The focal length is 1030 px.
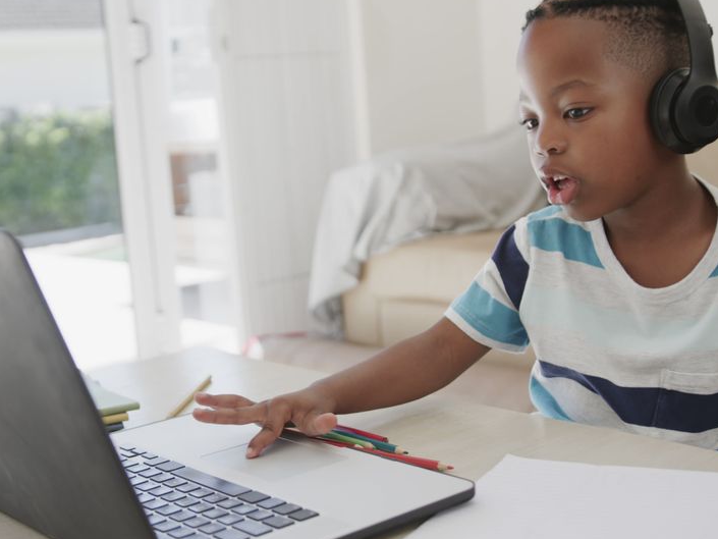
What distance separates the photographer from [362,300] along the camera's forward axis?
8.80ft

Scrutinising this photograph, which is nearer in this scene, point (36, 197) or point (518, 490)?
point (518, 490)

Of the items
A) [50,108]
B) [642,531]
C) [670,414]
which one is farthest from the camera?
[50,108]

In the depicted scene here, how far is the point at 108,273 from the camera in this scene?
2.94 metres

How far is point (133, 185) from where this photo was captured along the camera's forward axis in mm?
2930

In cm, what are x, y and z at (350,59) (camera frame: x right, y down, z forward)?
(-3, -65, 316)

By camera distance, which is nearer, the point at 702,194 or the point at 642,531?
the point at 642,531

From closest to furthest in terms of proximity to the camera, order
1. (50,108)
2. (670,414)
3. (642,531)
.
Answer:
(642,531) < (670,414) < (50,108)

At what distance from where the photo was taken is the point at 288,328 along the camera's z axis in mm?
3119

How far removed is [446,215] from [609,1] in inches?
68.2

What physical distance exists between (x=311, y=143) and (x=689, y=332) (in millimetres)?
2297

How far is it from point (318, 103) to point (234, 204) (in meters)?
0.42

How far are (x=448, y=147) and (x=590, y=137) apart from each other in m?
1.94

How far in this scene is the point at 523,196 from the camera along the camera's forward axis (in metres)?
2.79

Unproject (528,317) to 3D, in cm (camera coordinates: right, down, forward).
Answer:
(16, 5, 98)

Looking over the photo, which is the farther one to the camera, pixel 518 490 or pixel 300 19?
pixel 300 19

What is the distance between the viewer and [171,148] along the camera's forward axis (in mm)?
3002

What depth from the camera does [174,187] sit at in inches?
119

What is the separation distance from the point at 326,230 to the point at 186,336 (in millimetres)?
628

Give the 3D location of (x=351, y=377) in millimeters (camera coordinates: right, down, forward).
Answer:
(-6, 90, 857)

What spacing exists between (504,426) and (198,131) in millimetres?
2342

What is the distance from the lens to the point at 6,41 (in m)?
2.67

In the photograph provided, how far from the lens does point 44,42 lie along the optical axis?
108 inches
